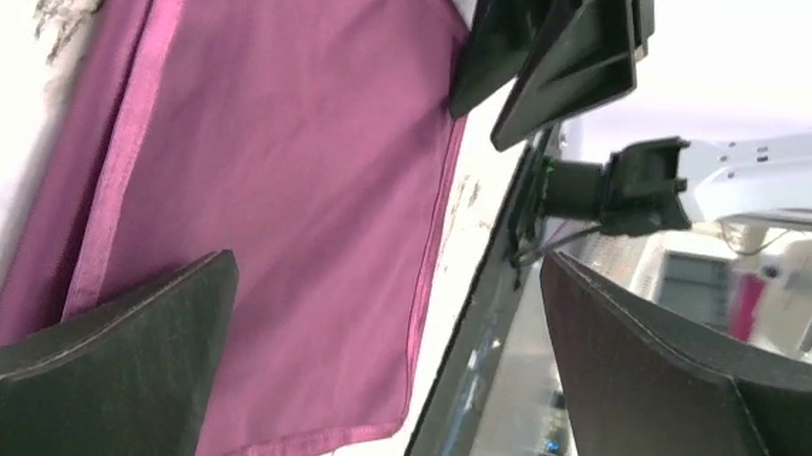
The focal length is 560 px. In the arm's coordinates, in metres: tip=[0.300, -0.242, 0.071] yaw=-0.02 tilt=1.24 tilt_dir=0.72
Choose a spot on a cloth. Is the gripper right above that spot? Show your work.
Cloth: at (256, 114)
Going straight down, the gripper lands at: (221, 239)
Error right in the picture ≈ 0.018 m
Error up in the picture ≈ 0.038 m
Picture right, in the arm's axes = (cos(yaw), sin(yaw)) = (cos(-0.02), sin(-0.02)) = (1.000, -0.020)
Picture up, in the arm's axes = (-sin(yaw), cos(yaw)) = (0.020, 1.000)
Move = error right × picture right + error up × picture up = 0.018 × (1.000, -0.020) + 0.038 × (0.020, 1.000) = (0.019, 0.038) m
Target = tip + move = (0.300, -0.242) + (0.019, 0.038) = (0.319, -0.204) m
Length of the move = √(0.019² + 0.038²) = 0.042 m
Lined up (within 0.02 m)? 0.042 ≥ 0.02, so no
